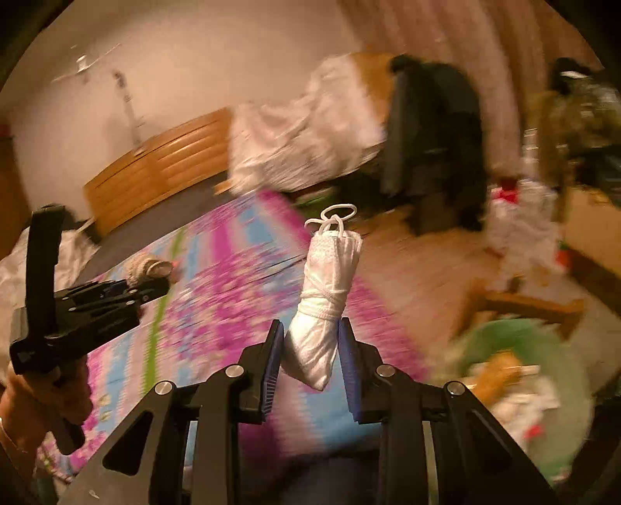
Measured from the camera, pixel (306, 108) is 138.8 centimetres away.
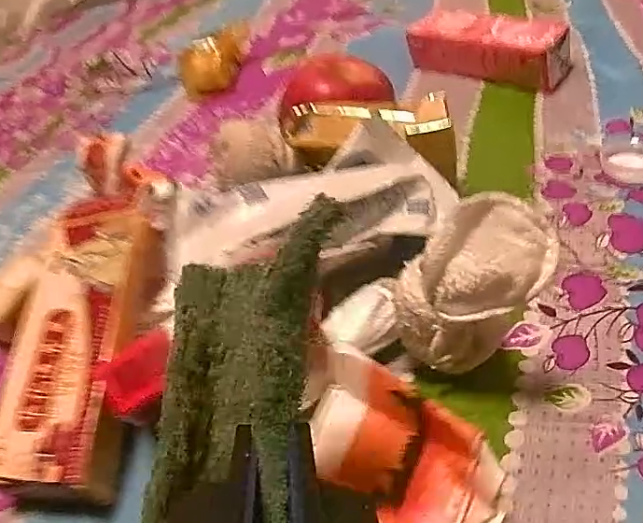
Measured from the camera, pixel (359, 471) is 18.5 centimetres away.
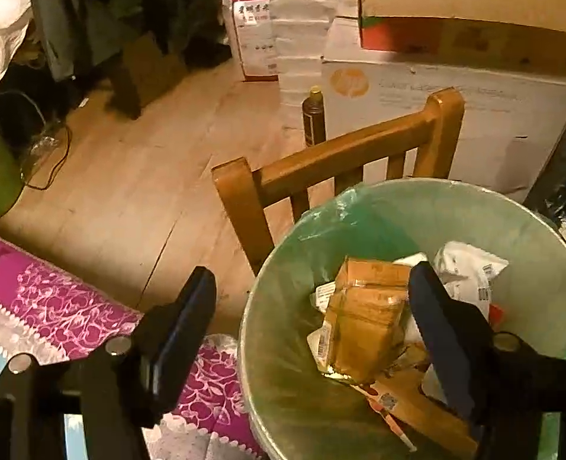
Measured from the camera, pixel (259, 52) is 113.0 centimetres away.
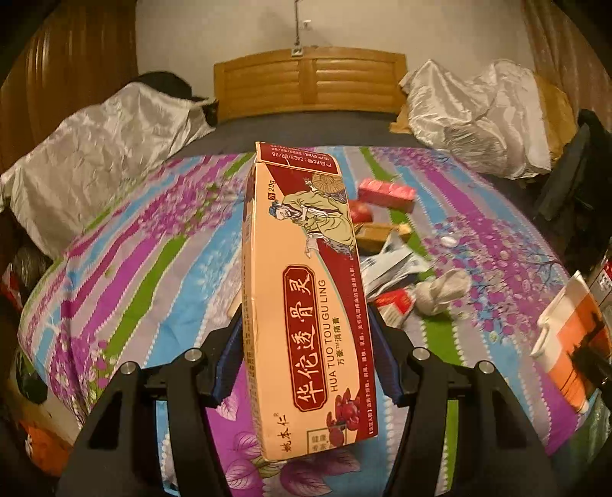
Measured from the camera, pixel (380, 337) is 8.8 centimetres away.
